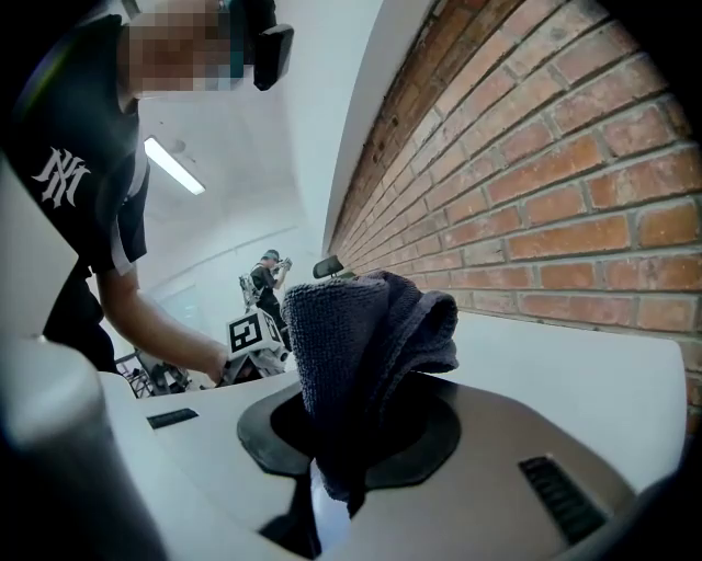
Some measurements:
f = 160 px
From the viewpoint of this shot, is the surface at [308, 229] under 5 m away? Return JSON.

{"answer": true}

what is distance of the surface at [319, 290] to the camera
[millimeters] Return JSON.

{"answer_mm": 61}

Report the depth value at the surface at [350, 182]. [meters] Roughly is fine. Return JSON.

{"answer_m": 0.82}

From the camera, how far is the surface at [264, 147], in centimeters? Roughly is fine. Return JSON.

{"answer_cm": 172}

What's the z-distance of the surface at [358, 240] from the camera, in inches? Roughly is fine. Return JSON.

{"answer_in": 45}

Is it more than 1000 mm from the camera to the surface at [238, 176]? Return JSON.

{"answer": true}

